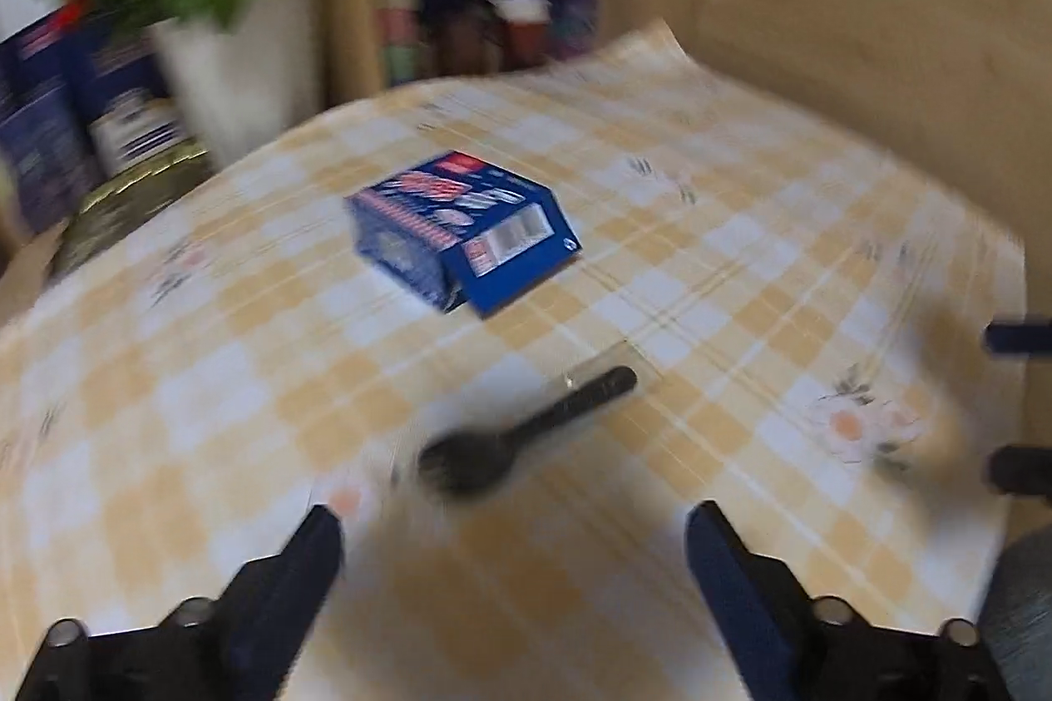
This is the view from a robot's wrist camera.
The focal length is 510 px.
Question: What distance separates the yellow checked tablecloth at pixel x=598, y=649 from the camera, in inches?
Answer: About 5.8 in.

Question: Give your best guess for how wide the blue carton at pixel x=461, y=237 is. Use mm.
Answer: About 95 mm.

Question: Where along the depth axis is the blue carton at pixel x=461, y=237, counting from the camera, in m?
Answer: About 0.231 m.

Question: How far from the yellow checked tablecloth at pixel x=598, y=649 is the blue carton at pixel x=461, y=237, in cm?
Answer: About 18.1 cm.

